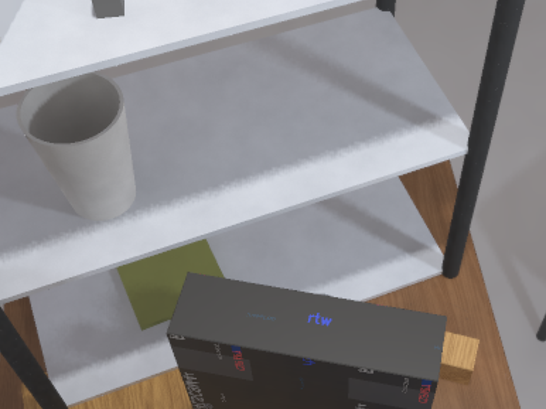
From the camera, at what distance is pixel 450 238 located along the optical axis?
89.6 centimetres

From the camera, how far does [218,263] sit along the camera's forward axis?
97.7cm

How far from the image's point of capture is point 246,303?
618 mm

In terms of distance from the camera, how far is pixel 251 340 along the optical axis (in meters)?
0.599

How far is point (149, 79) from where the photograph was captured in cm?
85.2

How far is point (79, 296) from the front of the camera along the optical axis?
96.2 centimetres

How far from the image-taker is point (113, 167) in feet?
2.289

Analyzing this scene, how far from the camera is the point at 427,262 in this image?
961mm
